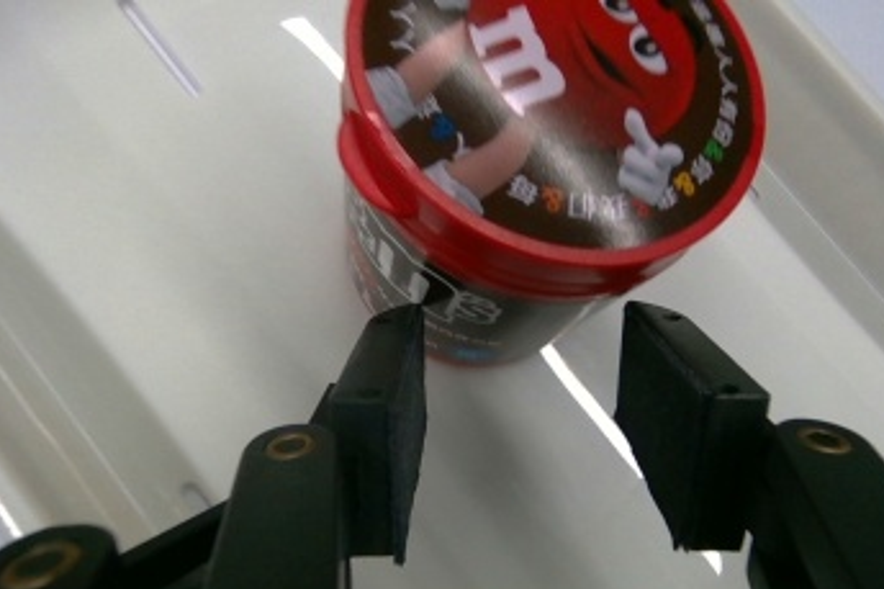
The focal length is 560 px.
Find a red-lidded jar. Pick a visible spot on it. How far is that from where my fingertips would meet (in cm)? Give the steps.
Where the fingertips would meet: pixel (521, 340), depth ≈ 11.2 cm
Red-lidded jar: pixel (551, 135), depth ≈ 8.4 cm
Forward = object depth − fingertip depth = 8.4 − 11.2 = -2.8 cm
Right of the fingertips ≈ 0.2 cm
Down from the fingertips ≈ -3.3 cm
Total distance = √(forward² + right² + down²) = √((-2.8)² + 0.2² + (-3.3)²) = 4.3 cm
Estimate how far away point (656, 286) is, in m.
0.165
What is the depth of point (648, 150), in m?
0.086
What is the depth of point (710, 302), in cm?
16.8
